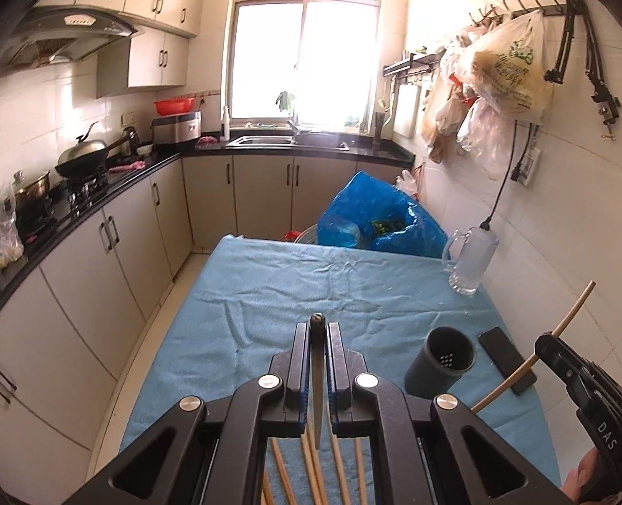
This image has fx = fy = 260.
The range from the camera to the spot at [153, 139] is 132 cm.
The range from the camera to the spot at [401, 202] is 87 cm.
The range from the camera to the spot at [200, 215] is 164 cm.
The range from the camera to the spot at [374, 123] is 172 cm.
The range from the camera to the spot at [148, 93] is 143 cm.
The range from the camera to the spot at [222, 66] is 152 cm.
